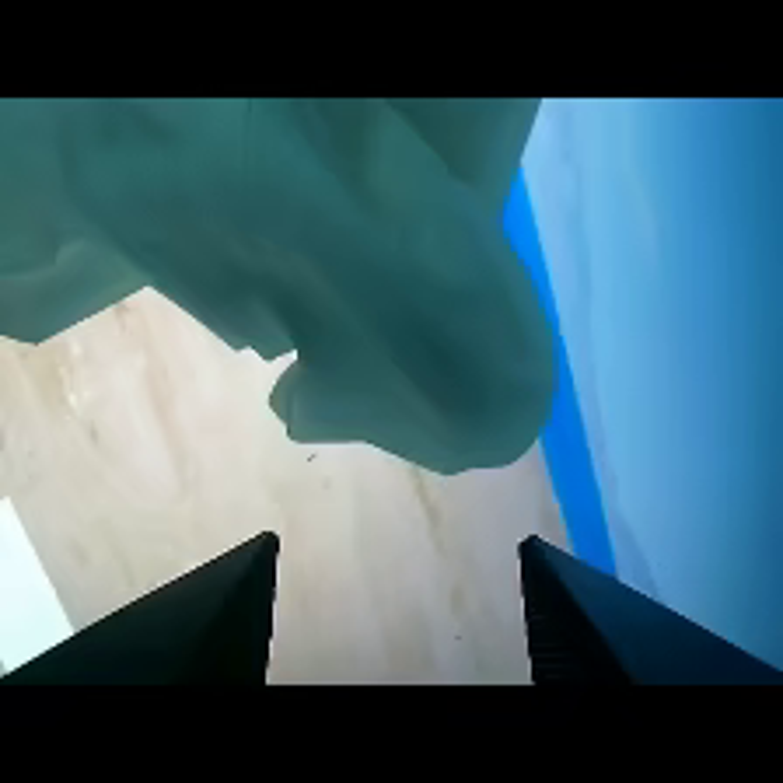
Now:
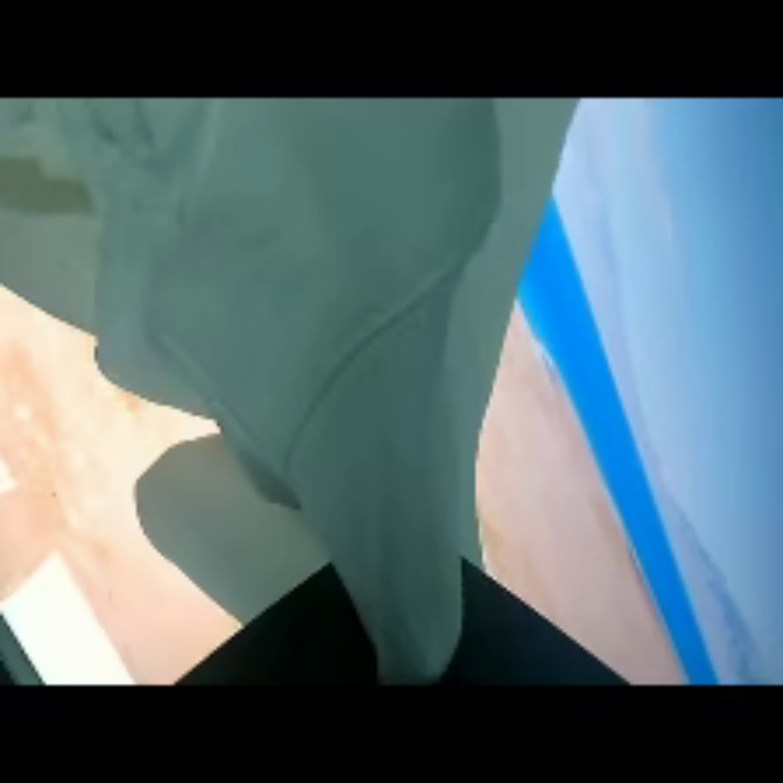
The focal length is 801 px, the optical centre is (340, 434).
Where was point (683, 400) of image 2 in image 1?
[647, 416]
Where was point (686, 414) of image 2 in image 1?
[650, 432]
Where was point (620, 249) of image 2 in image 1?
[595, 247]
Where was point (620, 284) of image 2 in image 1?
[591, 285]
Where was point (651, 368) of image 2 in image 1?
[617, 380]
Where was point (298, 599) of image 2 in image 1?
on the gripper
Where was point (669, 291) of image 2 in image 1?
[644, 298]
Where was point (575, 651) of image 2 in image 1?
on the gripper
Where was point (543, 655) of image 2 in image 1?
on the gripper
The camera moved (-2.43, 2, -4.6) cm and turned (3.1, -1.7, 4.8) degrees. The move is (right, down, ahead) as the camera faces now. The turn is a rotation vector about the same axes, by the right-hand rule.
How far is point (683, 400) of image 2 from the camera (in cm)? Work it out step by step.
In image 1: (647, 416)
Lens distortion: small
Without the rotation = (647, 416) rotated by (-3.1, 1.7, -4.8) degrees = (674, 432)
Parallax in y = 432 - 400 = 32 px
Pixels from centre = 432 - 434 = -2 px
Depth = (focal length * move down - pixels from centre * move ahead) / parallax = (801 * 2 - (-2) * (-4.6)) / 32 = (1602 - 9.2) / 32 = 1592.8 / 32 = 49.8 cm
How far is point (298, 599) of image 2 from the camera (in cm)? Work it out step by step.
In image 1: it moves with the camera, so can't triangulate
Depth by eye ~ 13.6 cm
